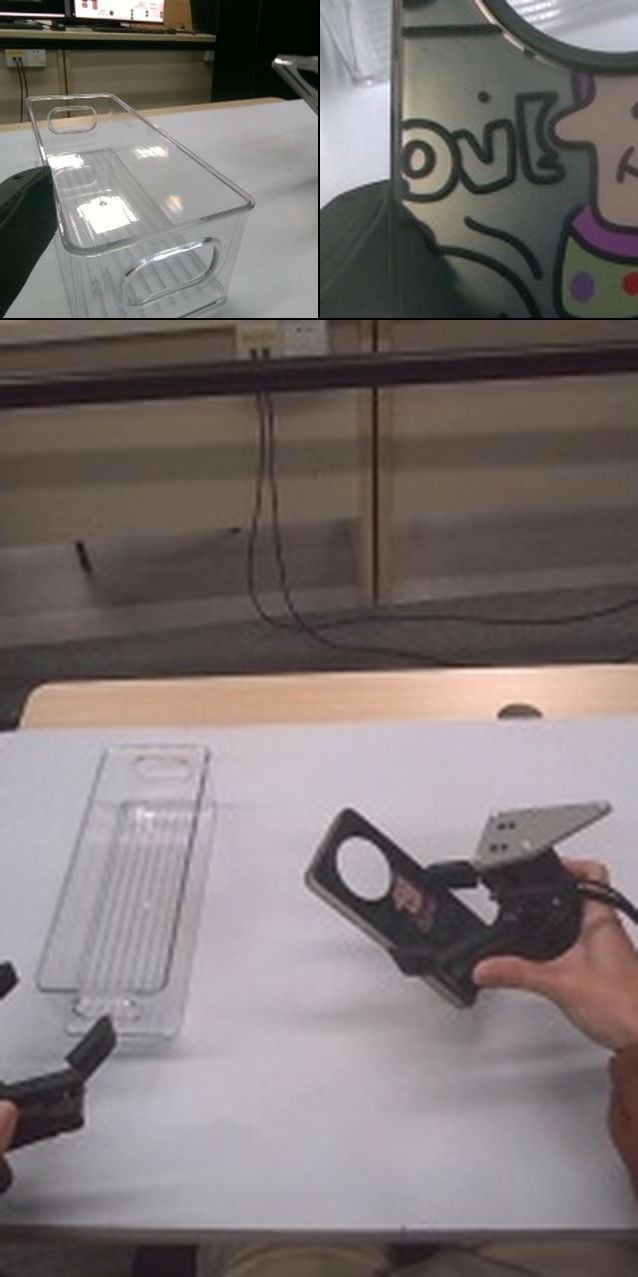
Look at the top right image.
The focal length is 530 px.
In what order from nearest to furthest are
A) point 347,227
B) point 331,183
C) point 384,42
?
point 347,227 < point 331,183 < point 384,42

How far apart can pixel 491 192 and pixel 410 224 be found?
0.042 feet

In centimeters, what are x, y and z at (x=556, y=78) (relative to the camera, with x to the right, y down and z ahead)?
(1.2, -1.2, 8.0)

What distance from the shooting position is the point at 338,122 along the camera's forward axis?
0.261m

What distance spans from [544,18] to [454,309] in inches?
9.09

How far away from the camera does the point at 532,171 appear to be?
0.258 ft

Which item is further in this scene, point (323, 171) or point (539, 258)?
point (323, 171)

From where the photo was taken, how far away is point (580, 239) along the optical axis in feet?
0.249

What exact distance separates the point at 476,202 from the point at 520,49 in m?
0.024

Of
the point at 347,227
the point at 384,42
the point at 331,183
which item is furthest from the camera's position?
the point at 384,42

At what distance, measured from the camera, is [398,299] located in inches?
3.22

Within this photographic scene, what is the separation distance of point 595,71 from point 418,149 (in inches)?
1.15

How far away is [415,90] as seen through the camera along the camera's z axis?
3.28 inches

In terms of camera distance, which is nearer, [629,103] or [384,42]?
[629,103]

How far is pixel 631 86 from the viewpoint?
3.03 inches

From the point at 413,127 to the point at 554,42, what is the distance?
0.082ft

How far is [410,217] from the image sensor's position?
0.267 ft

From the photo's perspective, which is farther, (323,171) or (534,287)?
(323,171)

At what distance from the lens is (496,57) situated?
0.269 ft

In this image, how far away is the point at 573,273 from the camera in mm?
76

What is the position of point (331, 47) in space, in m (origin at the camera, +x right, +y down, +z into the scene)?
(-0.080, -0.062, 0.311)

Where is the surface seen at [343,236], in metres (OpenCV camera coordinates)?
(-0.017, 0.010, 0.073)

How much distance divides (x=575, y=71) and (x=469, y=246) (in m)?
0.031
